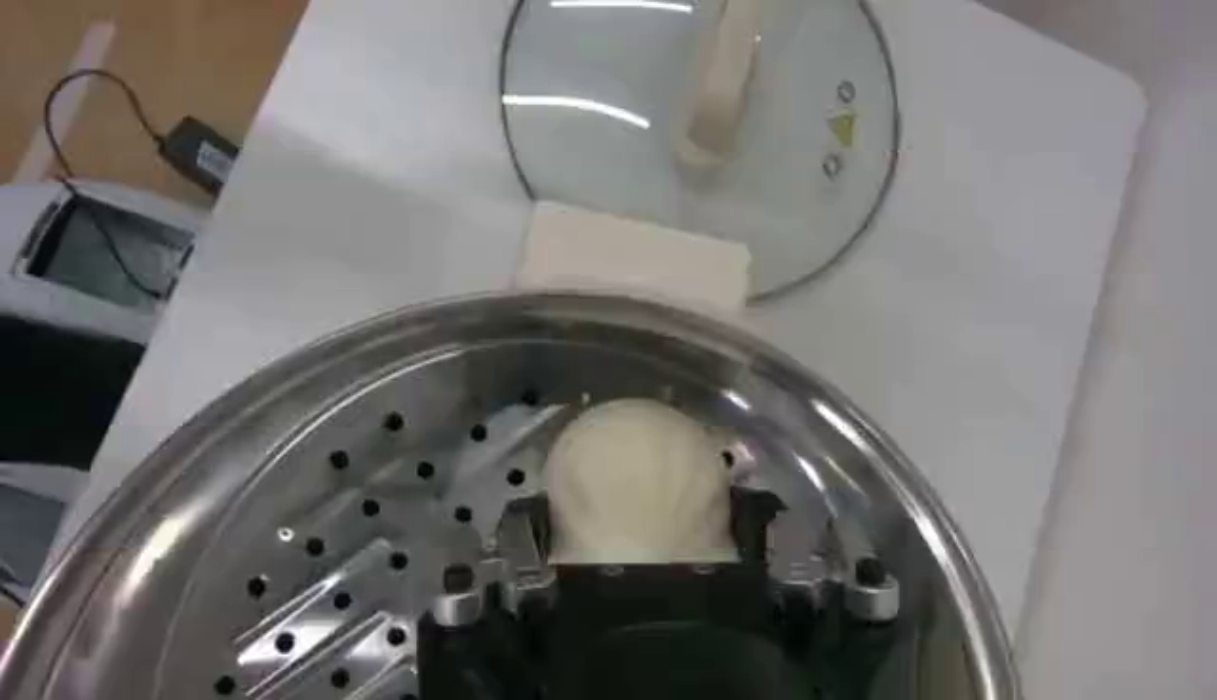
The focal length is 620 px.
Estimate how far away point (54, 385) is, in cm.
72.1
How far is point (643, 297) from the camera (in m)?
0.201
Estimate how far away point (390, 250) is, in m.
0.399
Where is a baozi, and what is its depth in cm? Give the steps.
Location: (634, 482)
Edge pixels: (544, 484), (732, 478)
Size in the image = √((732 - 544)² + (484 - 478)²) = 188 px
True size ≈ 6.0 cm
Depth = focal length × true size / size in the image = 620 × 6.0 / 188 = 19.8 cm
